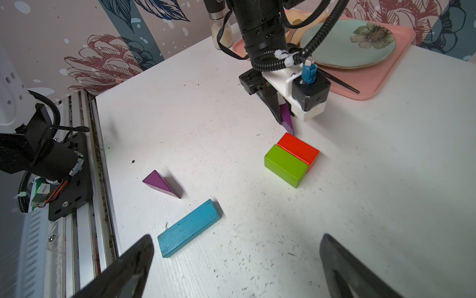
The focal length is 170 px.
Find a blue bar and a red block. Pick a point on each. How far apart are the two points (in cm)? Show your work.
Blue bar: pixel (204, 216), depth ≈ 24.6 cm
Red block: pixel (290, 143), depth ≈ 26.9 cm
Gap across the image ≈ 16.8 cm
Depth gap = 26.9 - 24.6 = 2.3 cm
Total distance = √(gap across the image² + depth gap²) = √(16.8² + 2.3²) = 17.0 cm
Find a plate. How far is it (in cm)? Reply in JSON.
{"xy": [357, 45], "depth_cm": 39.9}
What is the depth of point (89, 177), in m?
0.338
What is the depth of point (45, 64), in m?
0.468
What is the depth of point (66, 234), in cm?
28.2
